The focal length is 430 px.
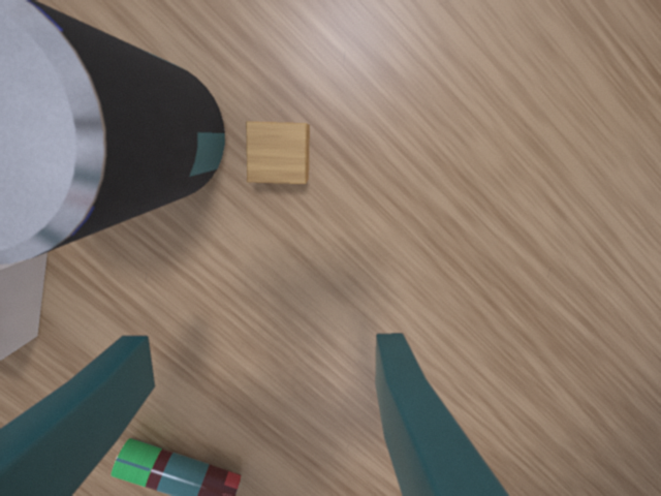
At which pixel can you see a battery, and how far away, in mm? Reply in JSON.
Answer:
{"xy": [171, 471], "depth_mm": 242}

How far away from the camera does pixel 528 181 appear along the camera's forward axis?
0.712 ft

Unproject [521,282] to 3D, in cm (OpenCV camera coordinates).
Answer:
(10.3, 1.9, 23.0)

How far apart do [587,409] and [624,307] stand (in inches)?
2.55

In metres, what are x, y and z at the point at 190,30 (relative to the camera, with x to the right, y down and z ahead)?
(-0.066, -0.102, 0.201)

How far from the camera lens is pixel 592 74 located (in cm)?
20.4

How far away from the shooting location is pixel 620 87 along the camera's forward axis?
205mm

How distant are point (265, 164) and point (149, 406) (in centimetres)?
16.4

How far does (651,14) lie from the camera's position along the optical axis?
0.648 feet

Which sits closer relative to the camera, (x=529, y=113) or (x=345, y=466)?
(x=529, y=113)

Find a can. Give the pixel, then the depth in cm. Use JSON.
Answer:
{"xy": [92, 130], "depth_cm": 9.7}

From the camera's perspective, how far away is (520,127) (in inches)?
8.28

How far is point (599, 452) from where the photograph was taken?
0.257 m

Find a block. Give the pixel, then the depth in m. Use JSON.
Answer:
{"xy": [277, 152], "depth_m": 0.189}

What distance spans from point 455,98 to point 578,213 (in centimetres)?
8.8

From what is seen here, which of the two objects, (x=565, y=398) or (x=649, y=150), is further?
(x=565, y=398)

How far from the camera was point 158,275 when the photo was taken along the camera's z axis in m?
0.231

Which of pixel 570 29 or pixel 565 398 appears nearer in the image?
pixel 570 29

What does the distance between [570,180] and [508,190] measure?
3.1 cm

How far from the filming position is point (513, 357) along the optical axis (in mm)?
241
